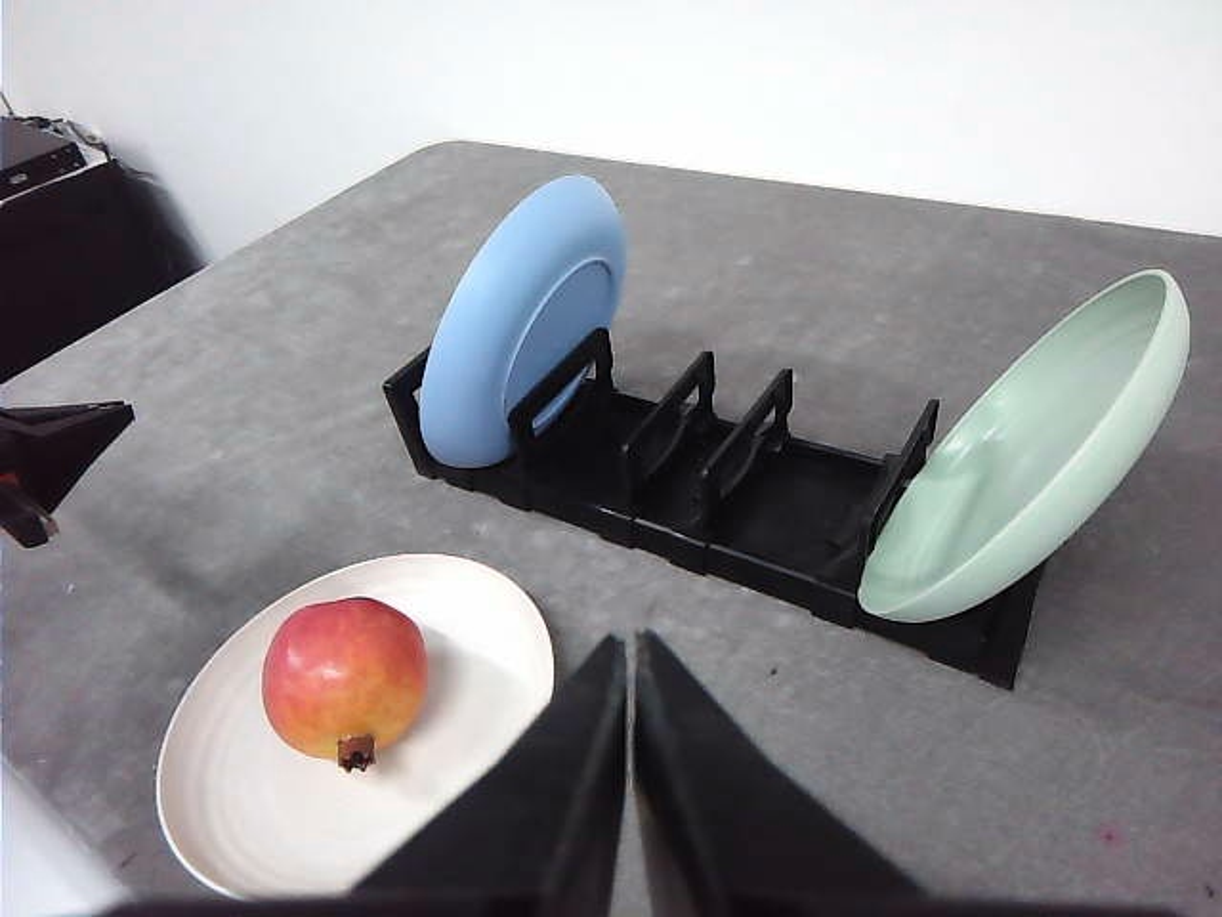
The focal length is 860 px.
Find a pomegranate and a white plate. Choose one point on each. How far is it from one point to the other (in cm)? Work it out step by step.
Pomegranate: at (346, 667), depth ~ 41.3 cm
White plate: at (264, 820), depth ~ 41.9 cm
Offset across the image ~ 8.6 cm
Depth offset = 41.9 - 41.3 = 0.6 cm
Total distance = sqrt(offset across the image**2 + depth offset**2) = sqrt(8.6**2 + 0.6**2) = 8.6 cm
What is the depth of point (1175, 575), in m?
0.456
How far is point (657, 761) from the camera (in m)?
0.091
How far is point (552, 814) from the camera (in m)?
0.077
